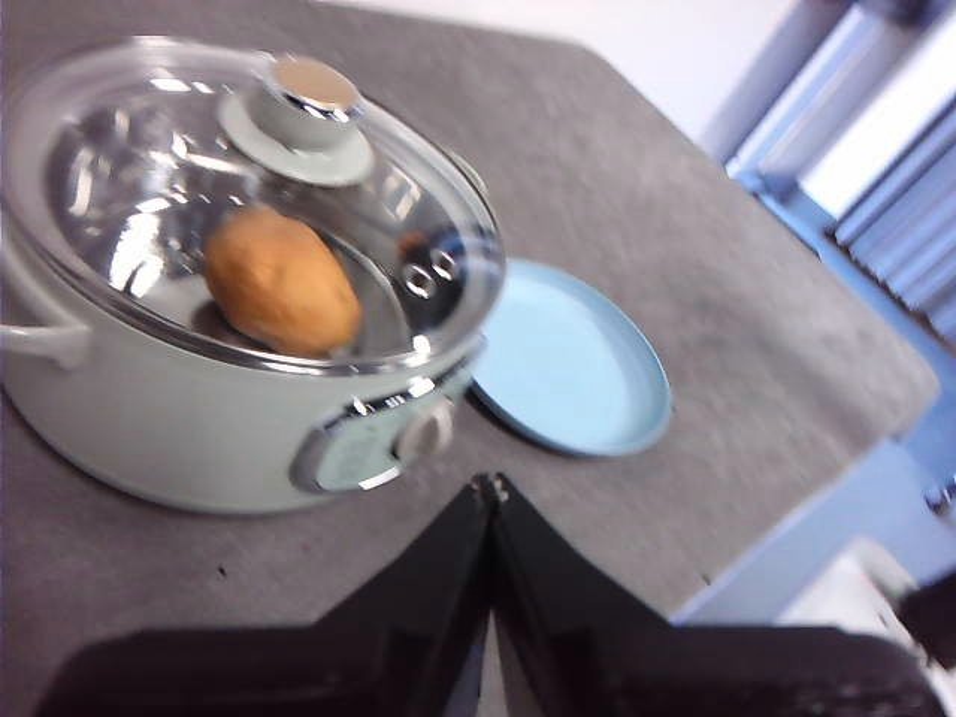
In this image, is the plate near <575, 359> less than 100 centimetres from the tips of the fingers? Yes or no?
Yes
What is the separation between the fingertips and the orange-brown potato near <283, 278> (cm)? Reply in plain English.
The orange-brown potato near <283, 278> is located 24.7 centimetres from the end effector's fingertips.
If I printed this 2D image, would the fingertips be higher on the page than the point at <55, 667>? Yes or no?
Yes.
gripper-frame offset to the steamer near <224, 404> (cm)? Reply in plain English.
The hand-frame displacement from the fingertips to the steamer near <224, 404> is 10.4 centimetres to the left, 3.9 centimetres down and 13.1 centimetres forward.
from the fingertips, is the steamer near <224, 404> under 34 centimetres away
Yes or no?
Yes
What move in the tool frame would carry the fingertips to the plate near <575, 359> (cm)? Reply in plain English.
Measured from the fingertips in the end effector's frame, the plate near <575, 359> lies 7.3 centimetres to the right, 12.7 centimetres down and 41.8 centimetres forward.
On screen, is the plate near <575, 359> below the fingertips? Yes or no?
No.
